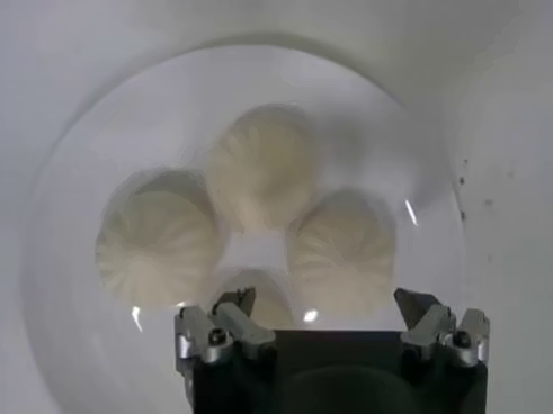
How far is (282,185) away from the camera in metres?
0.29

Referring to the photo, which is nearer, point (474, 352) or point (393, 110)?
point (474, 352)

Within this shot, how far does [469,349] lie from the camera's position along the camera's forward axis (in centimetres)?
13.9

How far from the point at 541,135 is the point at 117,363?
0.39 meters

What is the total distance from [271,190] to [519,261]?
223mm

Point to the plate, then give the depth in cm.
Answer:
[69,226], 26.8 cm

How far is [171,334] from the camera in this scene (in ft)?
0.92

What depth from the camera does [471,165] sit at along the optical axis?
30.3 cm

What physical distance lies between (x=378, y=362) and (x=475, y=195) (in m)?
0.22

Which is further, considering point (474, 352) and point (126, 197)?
point (126, 197)

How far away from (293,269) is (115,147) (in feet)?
0.51

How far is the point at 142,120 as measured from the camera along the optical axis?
0.887 feet

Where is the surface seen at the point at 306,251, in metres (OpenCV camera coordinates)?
(0.024, 0.035, 0.290)

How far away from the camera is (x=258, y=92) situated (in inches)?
10.99

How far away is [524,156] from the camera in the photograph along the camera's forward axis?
0.31 metres

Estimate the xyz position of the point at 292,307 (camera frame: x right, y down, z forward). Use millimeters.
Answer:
(13, 78, 288)

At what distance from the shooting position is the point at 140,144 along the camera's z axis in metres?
0.27

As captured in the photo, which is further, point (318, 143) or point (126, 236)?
point (318, 143)
